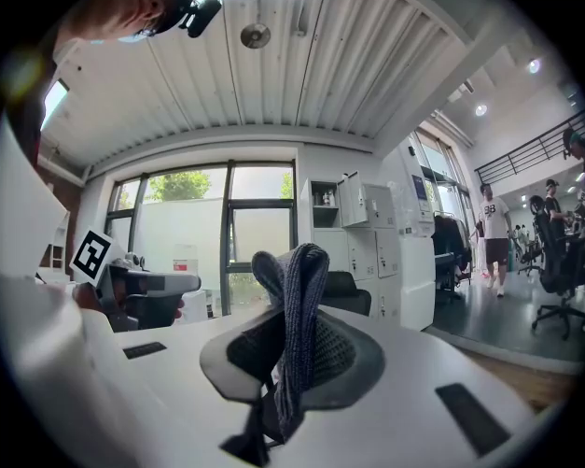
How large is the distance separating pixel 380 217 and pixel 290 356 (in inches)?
58.04

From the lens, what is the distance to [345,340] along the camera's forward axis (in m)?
0.060

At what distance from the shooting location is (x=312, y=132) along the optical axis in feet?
5.780

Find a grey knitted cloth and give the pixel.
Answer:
[301,275]

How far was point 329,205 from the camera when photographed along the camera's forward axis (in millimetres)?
1321

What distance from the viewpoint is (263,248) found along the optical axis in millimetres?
1942

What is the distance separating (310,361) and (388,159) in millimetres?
2919

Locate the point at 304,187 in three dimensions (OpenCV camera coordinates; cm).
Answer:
(12.0, -46.6, 137.0)

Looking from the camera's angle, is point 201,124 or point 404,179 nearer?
point 201,124

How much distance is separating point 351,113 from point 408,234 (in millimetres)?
1730

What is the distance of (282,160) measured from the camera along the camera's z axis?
6.763 feet

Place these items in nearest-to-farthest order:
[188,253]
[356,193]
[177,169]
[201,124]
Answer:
1. [356,193]
2. [188,253]
3. [201,124]
4. [177,169]

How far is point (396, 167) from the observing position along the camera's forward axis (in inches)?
79.36

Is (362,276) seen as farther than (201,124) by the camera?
No

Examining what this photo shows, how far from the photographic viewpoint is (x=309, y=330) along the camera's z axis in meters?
0.083

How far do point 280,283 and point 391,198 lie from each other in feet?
5.471

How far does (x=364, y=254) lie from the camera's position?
116.4cm

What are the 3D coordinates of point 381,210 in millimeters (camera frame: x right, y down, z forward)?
(883, -235, 1264)
